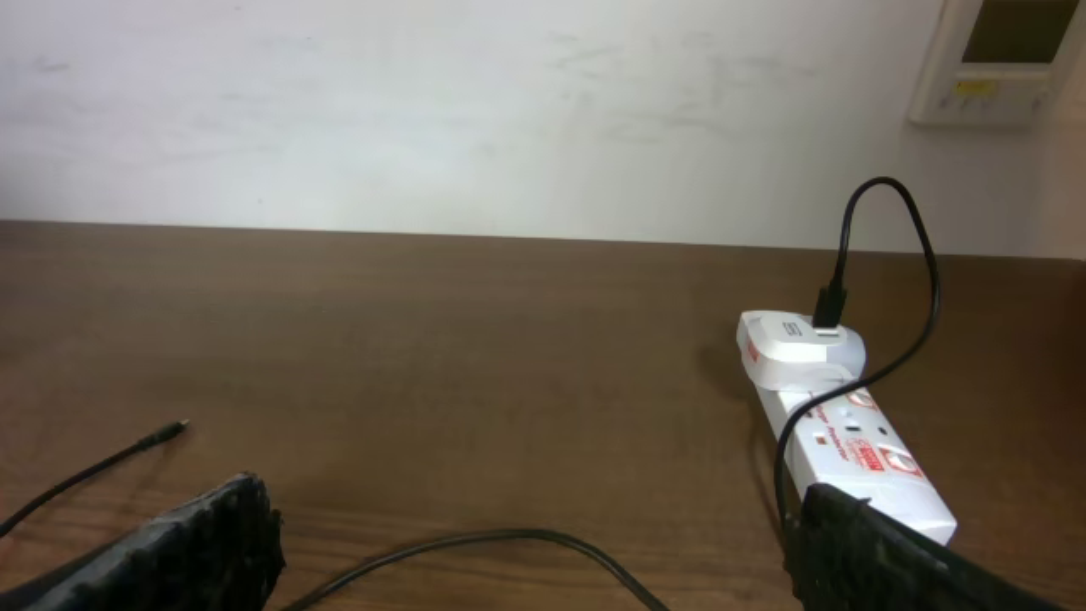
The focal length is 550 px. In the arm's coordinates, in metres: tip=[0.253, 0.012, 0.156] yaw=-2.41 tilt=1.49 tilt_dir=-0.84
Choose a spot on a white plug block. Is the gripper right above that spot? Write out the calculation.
White plug block: pixel (798, 345)
Where the gripper would land: below the picture
Gap right in the picture ≈ 0.161 m
Gap up in the picture ≈ 0.223 m
Picture right, in the arm's axes = (cos(yaw), sin(yaw)) = (cos(-2.41), sin(-2.41)) = (-0.744, -0.668)
Picture up, in the arm's axes = (-sin(yaw), cos(yaw)) = (0.668, -0.744)
Move = gap right × picture right + gap up × picture up = 0.161 × (-0.744, -0.668) + 0.223 × (0.668, -0.744) = (0.029, -0.273) m
Goal = tip + move = (0.253, 0.012) + (0.029, -0.273) = (0.282, -0.261) m
Length of the move = √(0.029² + (-0.273)²) = 0.275 m
Lined up (within 0.02 m)? 0.275 ≥ 0.02, so no
